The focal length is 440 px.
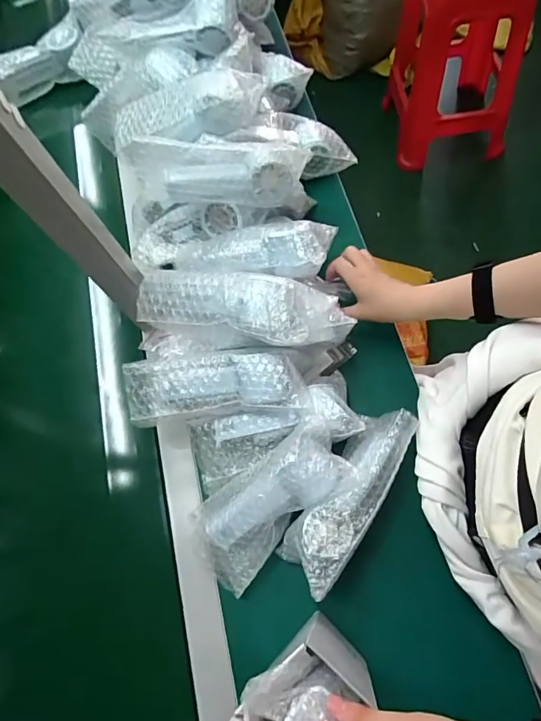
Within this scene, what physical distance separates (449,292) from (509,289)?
0.067 meters

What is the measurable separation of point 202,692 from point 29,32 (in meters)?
1.416

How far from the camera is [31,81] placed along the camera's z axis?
87.2 centimetres

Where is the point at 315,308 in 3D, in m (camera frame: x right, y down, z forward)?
(0.054, -0.057, 0.493)

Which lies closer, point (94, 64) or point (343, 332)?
point (343, 332)

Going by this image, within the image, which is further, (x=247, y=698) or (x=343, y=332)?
(x=343, y=332)

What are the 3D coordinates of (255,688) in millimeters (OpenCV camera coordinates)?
(-9, 233, 307)

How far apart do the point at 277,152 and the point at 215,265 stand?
0.154 metres

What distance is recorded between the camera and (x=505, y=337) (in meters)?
0.419

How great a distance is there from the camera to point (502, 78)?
4.310ft

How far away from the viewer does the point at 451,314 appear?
1.585 feet

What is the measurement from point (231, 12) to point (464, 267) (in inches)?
56.56

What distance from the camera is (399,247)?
1.745m

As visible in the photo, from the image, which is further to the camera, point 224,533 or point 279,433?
point 279,433

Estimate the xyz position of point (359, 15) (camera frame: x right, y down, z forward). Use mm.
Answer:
(342, -1258, 1646)

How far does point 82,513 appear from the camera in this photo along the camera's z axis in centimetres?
89.2

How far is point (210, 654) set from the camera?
0.486 metres

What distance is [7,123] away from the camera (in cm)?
37.1

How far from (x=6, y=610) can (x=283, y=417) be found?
546 mm

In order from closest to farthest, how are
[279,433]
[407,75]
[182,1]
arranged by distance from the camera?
[279,433]
[182,1]
[407,75]

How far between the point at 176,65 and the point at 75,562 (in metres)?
0.817

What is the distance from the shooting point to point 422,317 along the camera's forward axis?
50.0 cm

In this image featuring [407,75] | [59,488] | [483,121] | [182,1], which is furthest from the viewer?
[407,75]
